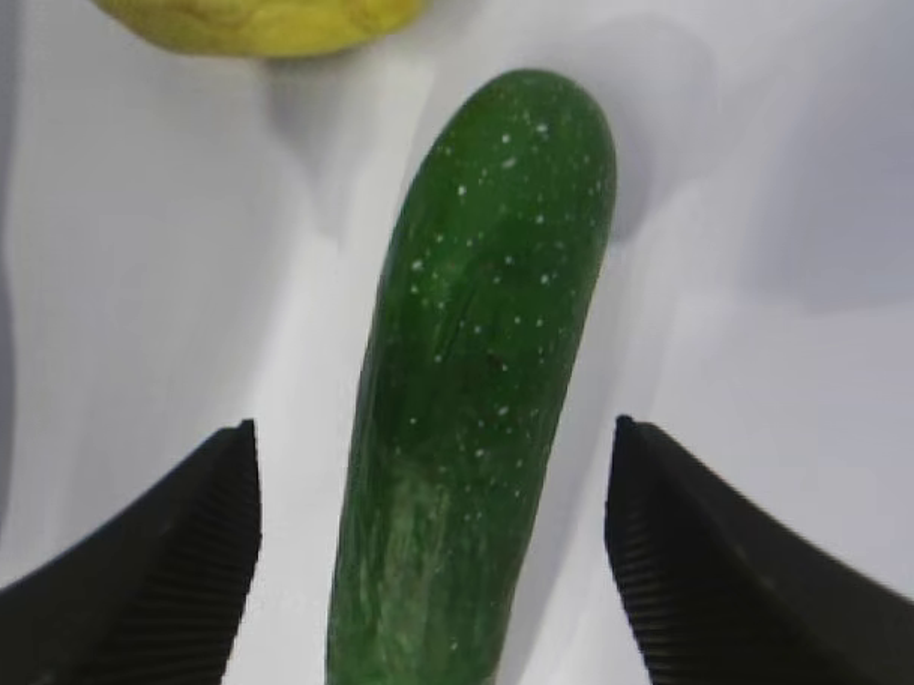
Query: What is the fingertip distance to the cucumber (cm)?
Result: 2.7 centimeters
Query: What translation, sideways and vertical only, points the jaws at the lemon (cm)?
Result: Left by 3.0 centimeters; up by 6.8 centimeters
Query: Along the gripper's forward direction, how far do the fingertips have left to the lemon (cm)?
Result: 4.4 centimeters
